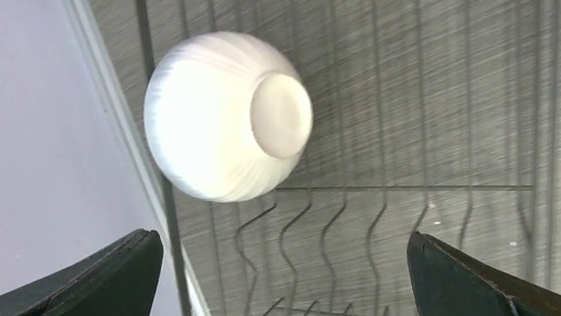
Left or right of the claw is the small white bowl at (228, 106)?
=> With the gripper as reference, the small white bowl sits to the left.
Where does the dish rack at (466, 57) sit, left or right, with respect to the gripper?
=> To bring the tool in line with the dish rack, nudge it right.
What distance is the small white bowl from the camera at? Report lengths in centimetres.
=> Along the camera's viewing axis, the small white bowl is 24.7 cm out.
how far in front of the tool tip is the dish rack, along the approach
Report lengths in centimetres.
=> Measured along the approach axis, the fingertips are short of the dish rack by 18.1 cm.
